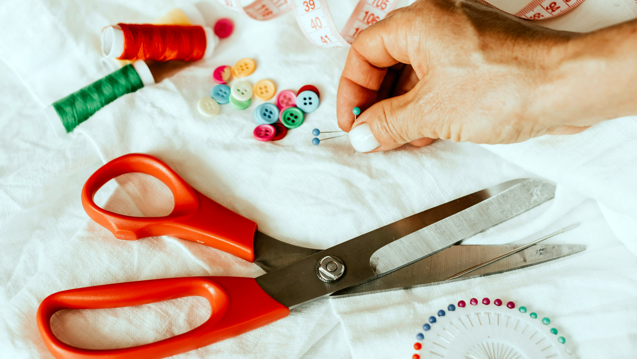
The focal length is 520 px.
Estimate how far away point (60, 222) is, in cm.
25.3
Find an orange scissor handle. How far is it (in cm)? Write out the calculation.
Pixel: (182, 216)
Opposite edges: (87, 180), (253, 240)
Size in the image = √((253 − 87)² + (240 − 180)²) = 177 px
Physical size ≈ 7.9 cm
Distance from the camera = focal length × physical size ÷ size in the image = 520 × 7.9 ÷ 177 = 23.2 cm
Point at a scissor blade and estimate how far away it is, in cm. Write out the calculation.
Pixel: (366, 245)
Opposite edges: (266, 291), (549, 184)
Size in the image = √((549 − 266)² + (291 − 184)²) = 303 px
Physical size ≈ 13.4 cm
Distance from the camera = focal length × physical size ÷ size in the image = 520 × 13.4 ÷ 303 = 23.0 cm
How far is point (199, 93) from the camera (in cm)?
28.1
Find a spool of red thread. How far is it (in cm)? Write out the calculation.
Pixel: (158, 41)
Opposite edges: (102, 41), (218, 43)
Size in the image = √((218 − 102)² + (43 − 41)²) = 116 px
Physical size ≈ 6.3 cm
Distance from the camera = focal length × physical size ÷ size in the image = 520 × 6.3 ÷ 116 = 28.2 cm
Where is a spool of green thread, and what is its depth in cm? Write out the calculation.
Pixel: (97, 96)
Opposite edges: (51, 122), (148, 67)
Size in the image = √((148 − 51)² + (122 − 67)²) = 112 px
Physical size ≈ 6.0 cm
Distance from the camera = focal length × physical size ÷ size in the image = 520 × 6.0 ÷ 112 = 27.9 cm
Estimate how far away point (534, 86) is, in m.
0.19
